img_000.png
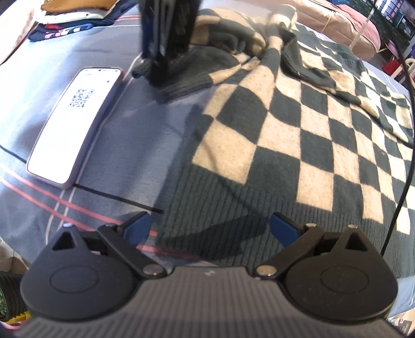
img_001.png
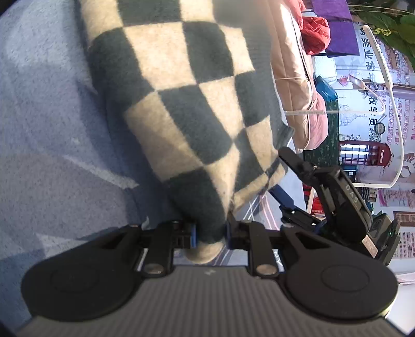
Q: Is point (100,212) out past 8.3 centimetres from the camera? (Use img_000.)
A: yes
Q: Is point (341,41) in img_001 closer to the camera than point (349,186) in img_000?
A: no
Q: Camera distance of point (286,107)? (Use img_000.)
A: 22.9 centimetres
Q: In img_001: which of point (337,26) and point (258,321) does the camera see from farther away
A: point (337,26)
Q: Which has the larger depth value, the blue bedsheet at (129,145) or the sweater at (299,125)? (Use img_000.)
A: the sweater
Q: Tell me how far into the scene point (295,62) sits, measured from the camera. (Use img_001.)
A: 84.0 centimetres
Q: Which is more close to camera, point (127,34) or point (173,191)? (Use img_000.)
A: point (173,191)
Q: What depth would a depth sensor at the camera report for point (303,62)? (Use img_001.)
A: 84.9 centimetres
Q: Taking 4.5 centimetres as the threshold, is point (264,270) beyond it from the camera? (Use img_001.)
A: yes
